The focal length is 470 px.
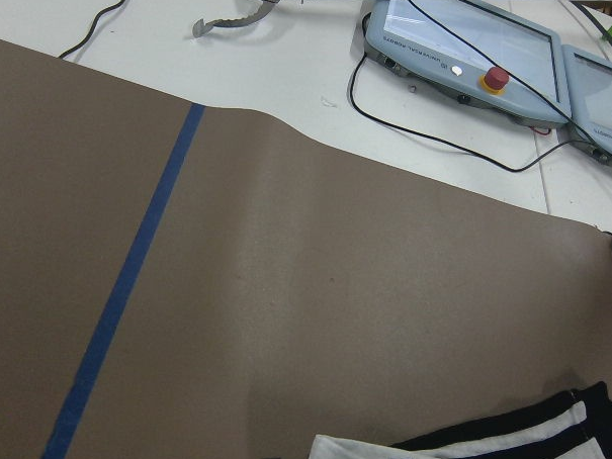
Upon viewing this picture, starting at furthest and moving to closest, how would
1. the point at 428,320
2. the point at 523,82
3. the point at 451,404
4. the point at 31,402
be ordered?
the point at 523,82 → the point at 428,320 → the point at 451,404 → the point at 31,402

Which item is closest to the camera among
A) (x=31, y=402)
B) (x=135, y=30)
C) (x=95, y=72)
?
(x=31, y=402)

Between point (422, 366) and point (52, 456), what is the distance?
20.7 cm

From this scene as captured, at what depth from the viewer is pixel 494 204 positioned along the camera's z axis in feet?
1.279

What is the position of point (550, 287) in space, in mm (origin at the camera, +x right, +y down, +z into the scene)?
(187, 44, 360)

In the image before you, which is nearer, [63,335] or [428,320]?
[63,335]

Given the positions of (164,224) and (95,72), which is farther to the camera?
(95,72)

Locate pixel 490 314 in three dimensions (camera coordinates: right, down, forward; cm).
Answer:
(12.9, 6.0, 33.0)

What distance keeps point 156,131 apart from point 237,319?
5.88 inches

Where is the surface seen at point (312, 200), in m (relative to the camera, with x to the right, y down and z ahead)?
(0.004, -0.021, 0.339)

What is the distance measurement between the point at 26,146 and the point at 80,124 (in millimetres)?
36

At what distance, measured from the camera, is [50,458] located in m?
0.216

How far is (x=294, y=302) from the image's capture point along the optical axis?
29.3 centimetres

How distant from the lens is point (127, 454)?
0.225 metres

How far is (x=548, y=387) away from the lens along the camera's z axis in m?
0.312

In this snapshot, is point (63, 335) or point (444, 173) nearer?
point (63, 335)

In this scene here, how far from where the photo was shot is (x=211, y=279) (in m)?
0.285

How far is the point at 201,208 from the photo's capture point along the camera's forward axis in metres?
0.309

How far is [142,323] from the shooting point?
260mm

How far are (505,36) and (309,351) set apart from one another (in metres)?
0.619

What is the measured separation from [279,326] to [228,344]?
33mm

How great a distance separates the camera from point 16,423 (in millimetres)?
219

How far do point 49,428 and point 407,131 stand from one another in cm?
47.6
